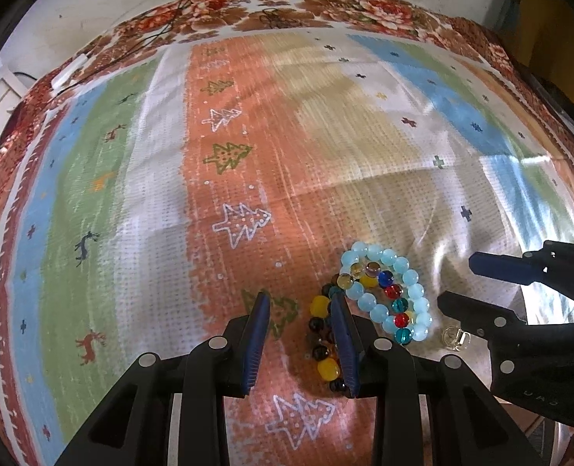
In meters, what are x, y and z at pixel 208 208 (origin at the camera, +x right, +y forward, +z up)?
(-0.059, 0.174, 0.019)

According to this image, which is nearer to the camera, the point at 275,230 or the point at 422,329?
the point at 422,329

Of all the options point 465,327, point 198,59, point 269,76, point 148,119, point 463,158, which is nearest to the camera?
point 465,327

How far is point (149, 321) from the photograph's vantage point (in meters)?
0.132

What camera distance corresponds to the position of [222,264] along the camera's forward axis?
0.155 metres

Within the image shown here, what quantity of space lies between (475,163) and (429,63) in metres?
0.329

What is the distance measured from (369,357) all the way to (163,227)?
16.3 cm

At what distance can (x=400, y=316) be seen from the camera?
0.399 feet

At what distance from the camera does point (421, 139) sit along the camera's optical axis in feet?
0.679

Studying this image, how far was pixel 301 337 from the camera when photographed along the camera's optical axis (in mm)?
135

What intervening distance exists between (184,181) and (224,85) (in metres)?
0.157

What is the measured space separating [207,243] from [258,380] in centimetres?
9.7

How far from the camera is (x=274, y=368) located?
0.124m

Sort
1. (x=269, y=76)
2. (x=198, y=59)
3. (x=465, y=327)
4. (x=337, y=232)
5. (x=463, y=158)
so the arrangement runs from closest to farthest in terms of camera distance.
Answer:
(x=465, y=327)
(x=337, y=232)
(x=463, y=158)
(x=269, y=76)
(x=198, y=59)

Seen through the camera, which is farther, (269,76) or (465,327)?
(269,76)

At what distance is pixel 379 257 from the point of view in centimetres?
15.3

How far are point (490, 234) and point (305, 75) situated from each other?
11.08 inches

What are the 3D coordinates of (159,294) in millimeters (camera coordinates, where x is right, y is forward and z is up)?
(-87, 141, -40)

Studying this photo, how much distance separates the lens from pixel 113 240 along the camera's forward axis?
15.7 cm

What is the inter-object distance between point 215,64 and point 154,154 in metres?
0.192

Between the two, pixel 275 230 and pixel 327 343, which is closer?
pixel 327 343

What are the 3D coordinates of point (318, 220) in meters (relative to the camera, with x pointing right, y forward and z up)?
(0.023, 0.170, 0.009)

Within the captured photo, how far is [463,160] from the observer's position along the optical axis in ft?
0.644
